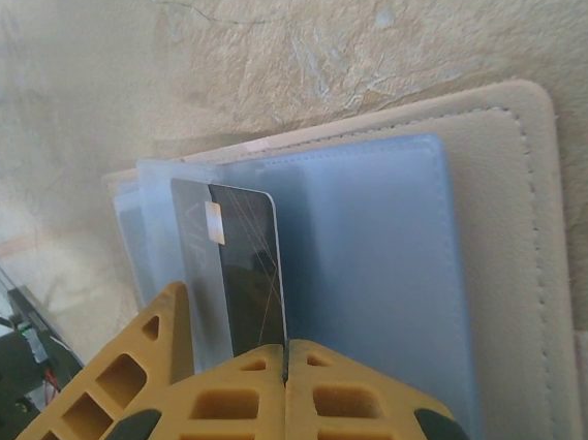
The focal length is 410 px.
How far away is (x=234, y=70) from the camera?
0.342ft

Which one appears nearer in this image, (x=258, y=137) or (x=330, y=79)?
(x=330, y=79)

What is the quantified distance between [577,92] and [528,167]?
0.48 inches

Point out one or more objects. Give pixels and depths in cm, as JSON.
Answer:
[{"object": "black credit card", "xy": [252, 270], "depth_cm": 11.0}]

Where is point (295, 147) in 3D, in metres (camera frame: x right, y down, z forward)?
(0.000, -0.017, 0.097)

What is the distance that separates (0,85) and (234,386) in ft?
0.951

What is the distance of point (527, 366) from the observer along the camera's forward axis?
2.87 inches

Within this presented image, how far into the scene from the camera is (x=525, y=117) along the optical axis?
0.062 m

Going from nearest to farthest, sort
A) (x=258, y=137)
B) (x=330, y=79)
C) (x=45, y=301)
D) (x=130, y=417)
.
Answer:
(x=130, y=417)
(x=330, y=79)
(x=258, y=137)
(x=45, y=301)

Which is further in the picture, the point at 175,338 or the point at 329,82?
the point at 175,338

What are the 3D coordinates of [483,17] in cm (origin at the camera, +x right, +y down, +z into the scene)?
(2.9, -3.1, 6.2)

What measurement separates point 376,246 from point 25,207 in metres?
0.322

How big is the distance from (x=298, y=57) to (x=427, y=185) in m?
0.040

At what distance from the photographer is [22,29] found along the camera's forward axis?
0.203 metres

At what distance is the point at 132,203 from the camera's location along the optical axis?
0.171 metres

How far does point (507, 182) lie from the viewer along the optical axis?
0.067 m

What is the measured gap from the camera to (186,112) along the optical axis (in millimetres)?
124

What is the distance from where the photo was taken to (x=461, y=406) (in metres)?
0.084
